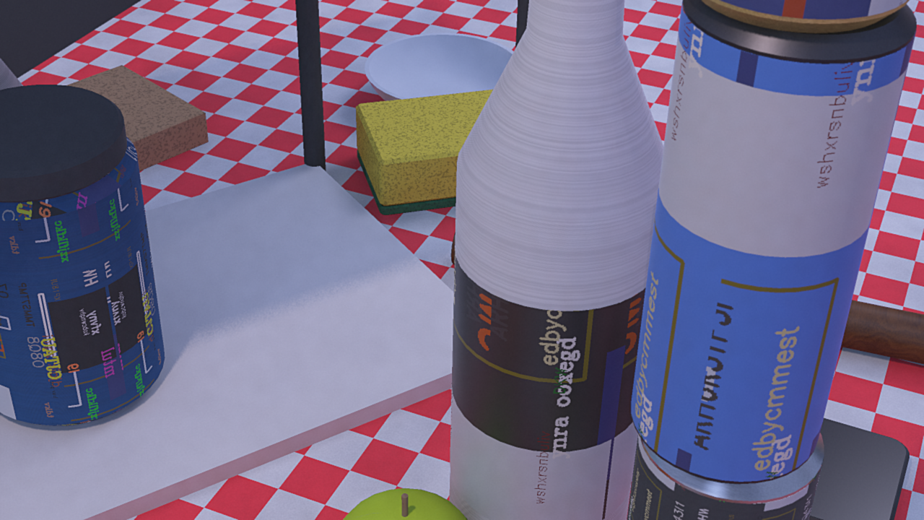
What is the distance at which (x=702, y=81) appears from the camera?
0.975 ft

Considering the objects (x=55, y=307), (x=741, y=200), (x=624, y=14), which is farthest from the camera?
(x=624, y=14)

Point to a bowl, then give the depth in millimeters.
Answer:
(435, 66), 915 millimeters

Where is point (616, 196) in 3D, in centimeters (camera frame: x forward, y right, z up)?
(43.3, 5.1, 2.1)

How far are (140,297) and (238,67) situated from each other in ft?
1.21

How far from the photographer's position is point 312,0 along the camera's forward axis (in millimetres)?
738

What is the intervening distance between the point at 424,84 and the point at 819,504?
44.0cm

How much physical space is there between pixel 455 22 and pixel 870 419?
49.0cm

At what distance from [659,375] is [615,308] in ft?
0.36

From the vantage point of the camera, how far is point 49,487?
572mm

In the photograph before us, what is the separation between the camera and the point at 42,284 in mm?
552

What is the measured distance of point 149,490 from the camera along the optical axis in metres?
0.57

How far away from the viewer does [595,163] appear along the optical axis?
0.43m

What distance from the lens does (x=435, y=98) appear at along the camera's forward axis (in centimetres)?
81.6

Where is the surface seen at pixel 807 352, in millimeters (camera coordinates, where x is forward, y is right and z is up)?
(329, 87, -23)

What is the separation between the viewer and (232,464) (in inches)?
23.20

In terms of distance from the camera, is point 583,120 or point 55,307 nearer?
point 583,120
